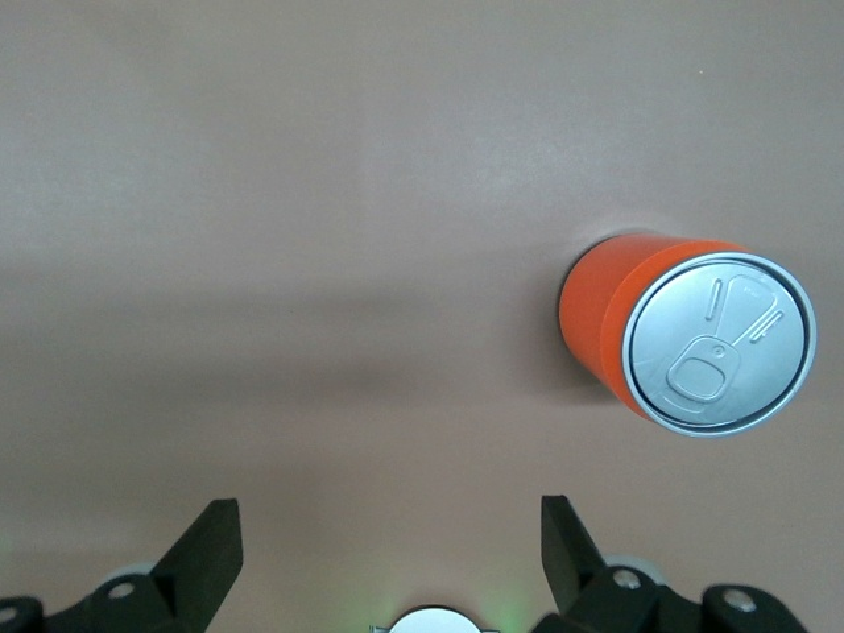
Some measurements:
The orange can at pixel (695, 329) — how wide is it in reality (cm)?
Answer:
~17.1 centimetres
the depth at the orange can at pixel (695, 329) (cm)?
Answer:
~44.5 centimetres
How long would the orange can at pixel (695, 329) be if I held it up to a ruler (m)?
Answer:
~0.256 metres
